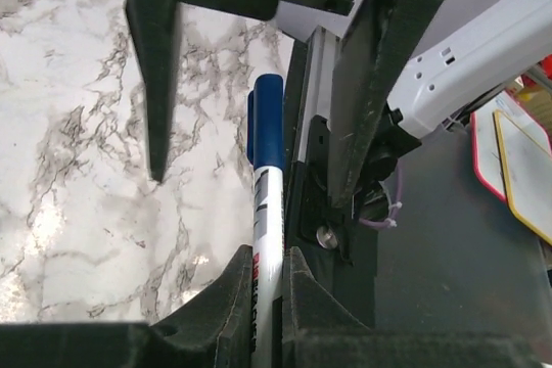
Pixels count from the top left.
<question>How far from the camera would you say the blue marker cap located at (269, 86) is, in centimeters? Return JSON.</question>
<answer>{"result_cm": 15.0}</answer>
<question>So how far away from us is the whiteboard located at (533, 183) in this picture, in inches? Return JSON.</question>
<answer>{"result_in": 30.6}</answer>
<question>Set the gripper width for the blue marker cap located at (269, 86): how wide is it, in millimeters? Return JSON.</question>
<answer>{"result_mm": 10}</answer>
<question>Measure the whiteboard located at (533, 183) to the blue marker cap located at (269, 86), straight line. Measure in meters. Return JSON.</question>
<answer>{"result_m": 0.792}</answer>
